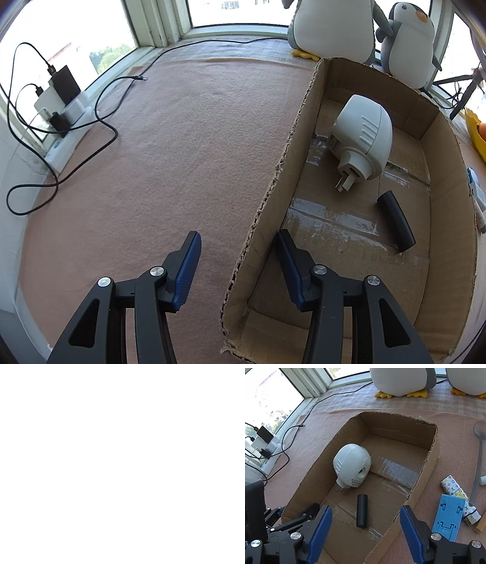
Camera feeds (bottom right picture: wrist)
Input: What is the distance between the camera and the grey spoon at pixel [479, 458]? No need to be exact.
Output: 0.19 metres.
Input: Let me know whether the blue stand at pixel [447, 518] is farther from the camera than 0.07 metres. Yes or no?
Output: Yes.
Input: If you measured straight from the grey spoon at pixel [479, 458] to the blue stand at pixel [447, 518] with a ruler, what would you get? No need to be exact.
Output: 0.12 metres.
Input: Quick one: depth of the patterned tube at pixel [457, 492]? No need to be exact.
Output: 0.17 metres.
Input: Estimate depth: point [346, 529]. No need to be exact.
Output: 0.22 metres.
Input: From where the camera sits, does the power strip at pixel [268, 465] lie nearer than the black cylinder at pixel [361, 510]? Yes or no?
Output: No.
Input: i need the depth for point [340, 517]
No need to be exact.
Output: 0.23 metres.
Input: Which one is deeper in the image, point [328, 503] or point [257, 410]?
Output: Point [257, 410].
